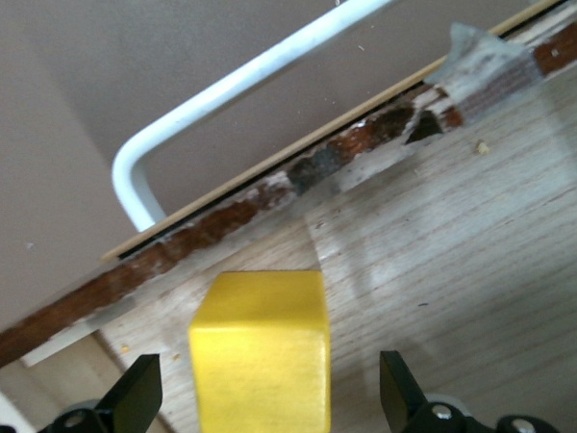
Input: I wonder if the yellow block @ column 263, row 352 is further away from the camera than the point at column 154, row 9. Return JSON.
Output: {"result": false}
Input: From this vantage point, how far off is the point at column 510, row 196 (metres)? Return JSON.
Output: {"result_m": 0.161}
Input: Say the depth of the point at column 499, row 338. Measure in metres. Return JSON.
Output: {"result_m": 0.179}
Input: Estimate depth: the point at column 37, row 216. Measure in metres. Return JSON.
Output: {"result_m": 0.285}
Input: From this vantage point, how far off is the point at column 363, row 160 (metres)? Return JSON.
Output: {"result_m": 0.115}
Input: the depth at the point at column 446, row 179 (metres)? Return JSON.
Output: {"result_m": 0.160}
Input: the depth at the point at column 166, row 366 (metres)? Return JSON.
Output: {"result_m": 0.188}
